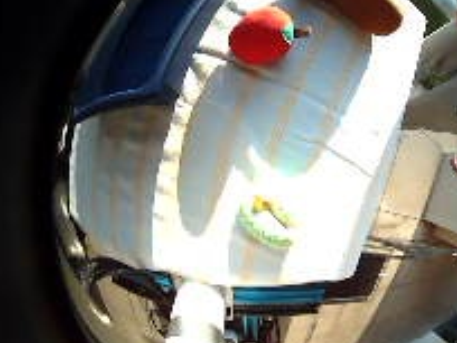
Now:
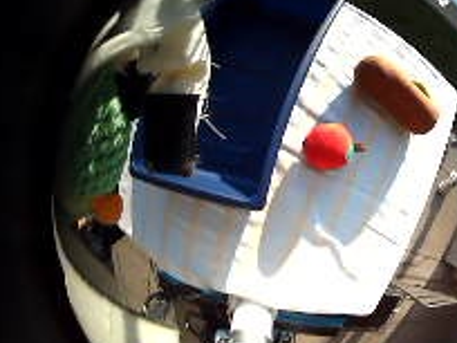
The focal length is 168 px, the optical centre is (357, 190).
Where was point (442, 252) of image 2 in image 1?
[420, 212]
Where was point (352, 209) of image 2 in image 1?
[302, 124]
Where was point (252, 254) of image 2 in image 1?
[171, 204]
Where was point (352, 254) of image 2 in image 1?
[311, 188]
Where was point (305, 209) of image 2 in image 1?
[234, 127]
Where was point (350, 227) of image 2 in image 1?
[302, 149]
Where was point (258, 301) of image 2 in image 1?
[197, 276]
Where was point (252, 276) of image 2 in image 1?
[178, 239]
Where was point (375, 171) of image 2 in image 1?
[330, 78]
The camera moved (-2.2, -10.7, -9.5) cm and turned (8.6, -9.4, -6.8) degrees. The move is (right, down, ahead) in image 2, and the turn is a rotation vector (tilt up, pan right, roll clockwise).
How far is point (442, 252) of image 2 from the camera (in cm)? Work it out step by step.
In image 1: (420, 212)
Lens distortion: too large to triangulate
Depth ≈ 157.0 cm
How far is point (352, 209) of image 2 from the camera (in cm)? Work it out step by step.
In image 1: (302, 124)
Lens distortion: too large to triangulate
Depth ≈ 34.8 cm
